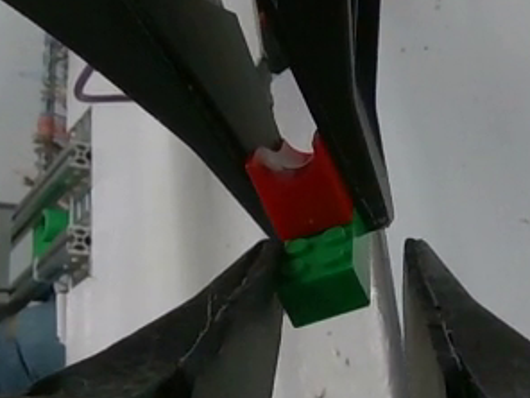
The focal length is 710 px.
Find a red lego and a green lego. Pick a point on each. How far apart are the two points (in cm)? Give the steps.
Red lego: pixel (307, 201), depth ≈ 14.2 cm
Green lego: pixel (326, 264), depth ≈ 13.4 cm
Offset in the image plane ≈ 1.2 cm
Depth offset = 14.2 − 13.4 = 0.8 cm
Straight-line distance = √(offset in the image plane² + depth offset²) = √(1.2² + 0.8²) = 1.4 cm
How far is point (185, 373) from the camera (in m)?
0.079
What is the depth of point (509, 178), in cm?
39.8
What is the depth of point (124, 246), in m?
0.803
